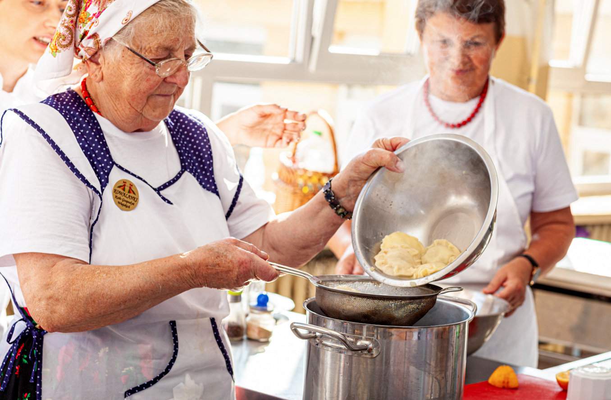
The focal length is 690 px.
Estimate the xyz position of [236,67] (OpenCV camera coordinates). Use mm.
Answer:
(-353, -680, 3533)

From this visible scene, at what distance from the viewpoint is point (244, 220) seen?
5.80ft

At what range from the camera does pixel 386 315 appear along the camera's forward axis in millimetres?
1267

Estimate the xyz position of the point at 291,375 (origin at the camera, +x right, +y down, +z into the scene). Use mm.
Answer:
(-36, 441, 1731)

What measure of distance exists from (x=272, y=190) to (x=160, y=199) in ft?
7.20

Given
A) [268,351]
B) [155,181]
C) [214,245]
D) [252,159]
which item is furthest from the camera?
[252,159]

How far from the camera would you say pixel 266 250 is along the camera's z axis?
5.84 ft

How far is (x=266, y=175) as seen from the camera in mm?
3832

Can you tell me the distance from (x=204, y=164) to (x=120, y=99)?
277 millimetres

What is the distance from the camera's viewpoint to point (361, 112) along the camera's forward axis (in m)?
2.41

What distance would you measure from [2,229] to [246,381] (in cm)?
68

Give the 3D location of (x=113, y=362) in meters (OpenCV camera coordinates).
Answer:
(-0.40, 0.34, 1.44)

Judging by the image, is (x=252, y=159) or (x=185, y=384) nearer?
(x=185, y=384)

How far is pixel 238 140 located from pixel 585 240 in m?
2.92

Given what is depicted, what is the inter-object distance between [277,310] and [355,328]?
1023 millimetres

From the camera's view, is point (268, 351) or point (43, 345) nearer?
point (43, 345)

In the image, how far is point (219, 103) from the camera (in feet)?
12.2

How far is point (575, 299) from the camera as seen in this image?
3.54 m

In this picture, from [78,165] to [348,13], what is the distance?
9.10 feet

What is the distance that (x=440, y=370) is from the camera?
3.96 feet

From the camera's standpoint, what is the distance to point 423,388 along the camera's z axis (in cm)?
118

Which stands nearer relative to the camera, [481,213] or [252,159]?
[481,213]

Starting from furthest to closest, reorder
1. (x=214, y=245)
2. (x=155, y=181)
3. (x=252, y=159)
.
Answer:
1. (x=252, y=159)
2. (x=155, y=181)
3. (x=214, y=245)
